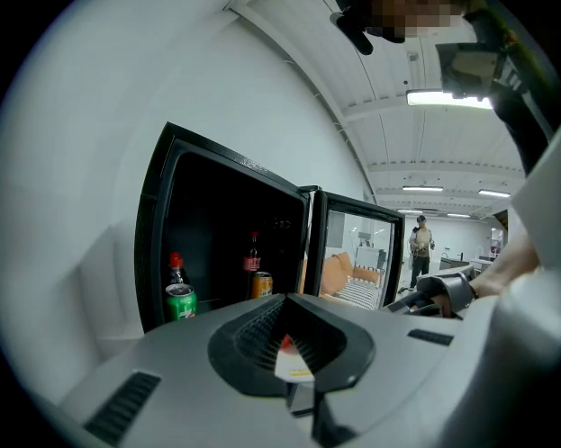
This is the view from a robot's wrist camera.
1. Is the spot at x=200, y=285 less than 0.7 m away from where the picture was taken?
yes
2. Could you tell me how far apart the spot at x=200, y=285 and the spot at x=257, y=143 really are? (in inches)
about 33 in
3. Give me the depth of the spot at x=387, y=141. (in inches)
about 78 in
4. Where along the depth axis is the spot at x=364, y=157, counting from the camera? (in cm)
about 265 cm
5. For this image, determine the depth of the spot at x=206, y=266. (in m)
about 0.42 m
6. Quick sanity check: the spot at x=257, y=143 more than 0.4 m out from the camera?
yes
